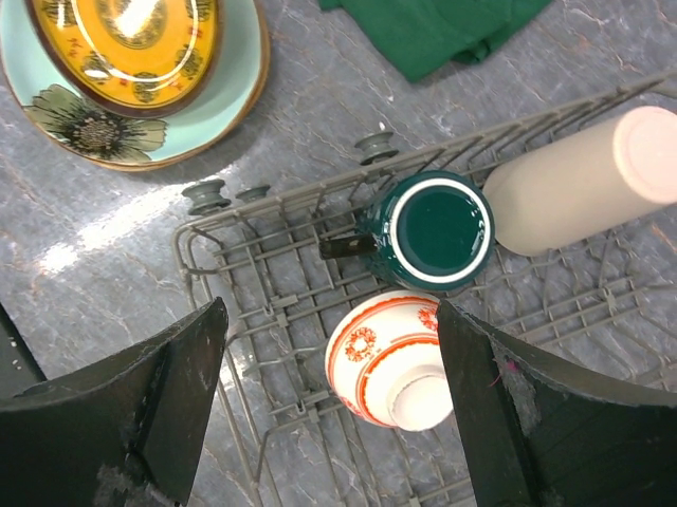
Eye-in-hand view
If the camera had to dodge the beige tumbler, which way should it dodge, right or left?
left
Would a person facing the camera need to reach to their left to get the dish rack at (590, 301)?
yes
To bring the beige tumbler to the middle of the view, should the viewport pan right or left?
right
